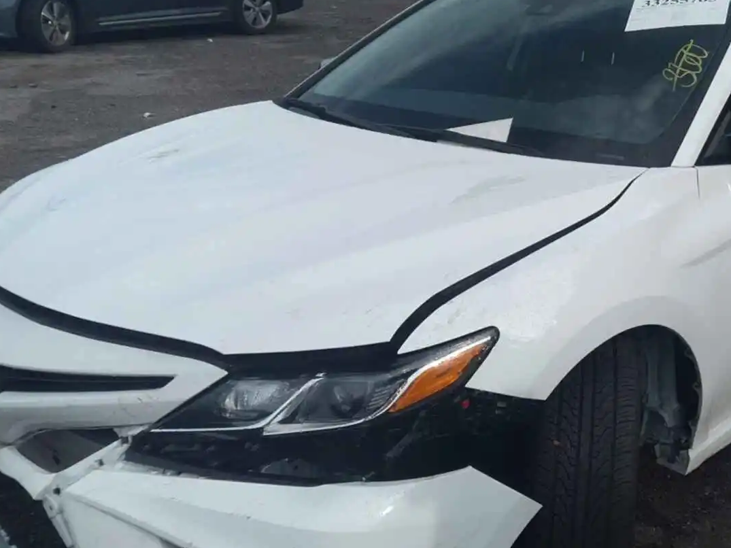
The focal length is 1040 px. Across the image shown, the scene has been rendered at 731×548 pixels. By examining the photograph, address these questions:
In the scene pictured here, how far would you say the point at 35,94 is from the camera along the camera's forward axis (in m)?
9.78

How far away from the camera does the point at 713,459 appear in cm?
334

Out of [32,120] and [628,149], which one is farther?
[32,120]

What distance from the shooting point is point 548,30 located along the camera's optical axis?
3.29m

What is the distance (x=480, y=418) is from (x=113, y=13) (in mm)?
11470

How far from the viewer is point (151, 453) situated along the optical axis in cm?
202

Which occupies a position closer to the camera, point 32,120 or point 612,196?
point 612,196

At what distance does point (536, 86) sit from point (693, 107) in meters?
0.52

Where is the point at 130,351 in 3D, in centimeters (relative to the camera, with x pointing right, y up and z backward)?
(-46, -15, -210)

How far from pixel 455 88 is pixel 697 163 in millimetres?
885

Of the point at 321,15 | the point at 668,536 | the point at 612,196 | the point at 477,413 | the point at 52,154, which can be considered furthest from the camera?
the point at 321,15

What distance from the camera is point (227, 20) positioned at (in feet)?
45.0

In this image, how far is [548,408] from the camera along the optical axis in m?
2.21

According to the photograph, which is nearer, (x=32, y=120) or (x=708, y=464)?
(x=708, y=464)

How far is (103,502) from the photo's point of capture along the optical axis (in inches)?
77.0

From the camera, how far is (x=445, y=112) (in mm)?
3163

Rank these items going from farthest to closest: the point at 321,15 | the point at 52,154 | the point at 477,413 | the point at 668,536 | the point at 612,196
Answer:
1. the point at 321,15
2. the point at 52,154
3. the point at 668,536
4. the point at 612,196
5. the point at 477,413

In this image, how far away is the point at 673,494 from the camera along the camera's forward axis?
10.4 ft

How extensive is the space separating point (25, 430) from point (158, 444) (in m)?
0.33

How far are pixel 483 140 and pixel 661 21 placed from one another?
682 millimetres

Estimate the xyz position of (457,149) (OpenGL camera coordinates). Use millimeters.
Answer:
(259, 349, -2914)

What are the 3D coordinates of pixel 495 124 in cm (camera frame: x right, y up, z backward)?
(38, 43, -301)

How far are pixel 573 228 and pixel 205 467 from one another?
98cm
